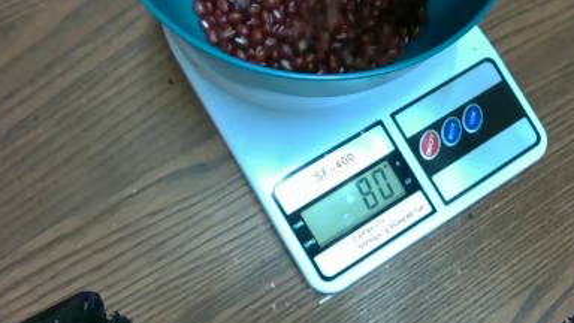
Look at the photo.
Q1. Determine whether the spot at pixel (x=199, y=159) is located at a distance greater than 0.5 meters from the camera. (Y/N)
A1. N.

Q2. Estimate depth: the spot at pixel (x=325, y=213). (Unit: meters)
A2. Approximately 0.24 meters.

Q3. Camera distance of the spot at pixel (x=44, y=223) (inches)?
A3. Approximately 10 inches.

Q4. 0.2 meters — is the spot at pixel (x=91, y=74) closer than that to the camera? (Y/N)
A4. N.

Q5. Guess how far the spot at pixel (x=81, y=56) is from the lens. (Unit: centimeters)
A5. Approximately 28 centimeters.

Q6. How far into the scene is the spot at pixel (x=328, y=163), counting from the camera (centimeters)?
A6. Approximately 25 centimeters.

